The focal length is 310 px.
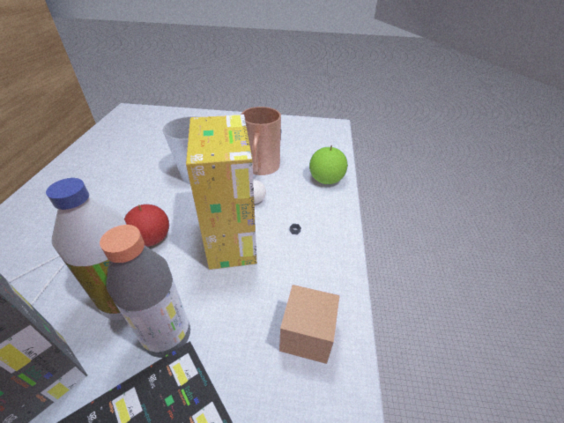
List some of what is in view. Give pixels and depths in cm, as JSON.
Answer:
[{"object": "bottle", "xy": [144, 292], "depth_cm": 26.5}, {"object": "box", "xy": [223, 189], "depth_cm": 33.9}, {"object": "mug", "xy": [264, 138], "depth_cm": 54.3}, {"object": "cube", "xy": [309, 323], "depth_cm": 31.7}]

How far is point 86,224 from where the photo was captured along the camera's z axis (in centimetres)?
28.7

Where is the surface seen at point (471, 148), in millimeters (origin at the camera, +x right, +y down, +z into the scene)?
(1254, -416, 2039)

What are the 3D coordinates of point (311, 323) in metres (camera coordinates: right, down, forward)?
(0.030, 0.115, 0.317)

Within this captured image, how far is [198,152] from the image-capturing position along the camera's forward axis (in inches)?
12.80

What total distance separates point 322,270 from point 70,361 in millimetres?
302

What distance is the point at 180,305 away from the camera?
0.322m

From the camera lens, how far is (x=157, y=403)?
28.3 cm

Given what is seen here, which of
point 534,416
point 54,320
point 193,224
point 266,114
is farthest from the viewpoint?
point 534,416

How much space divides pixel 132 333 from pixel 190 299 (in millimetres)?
74

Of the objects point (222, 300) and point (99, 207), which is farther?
point (222, 300)

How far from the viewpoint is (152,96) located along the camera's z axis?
99.16 inches

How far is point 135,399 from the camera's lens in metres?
0.285

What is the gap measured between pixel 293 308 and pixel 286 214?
0.212 m

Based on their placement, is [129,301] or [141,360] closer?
[129,301]

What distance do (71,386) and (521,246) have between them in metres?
1.704

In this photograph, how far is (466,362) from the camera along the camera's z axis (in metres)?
1.021

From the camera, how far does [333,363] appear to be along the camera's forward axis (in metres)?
0.341
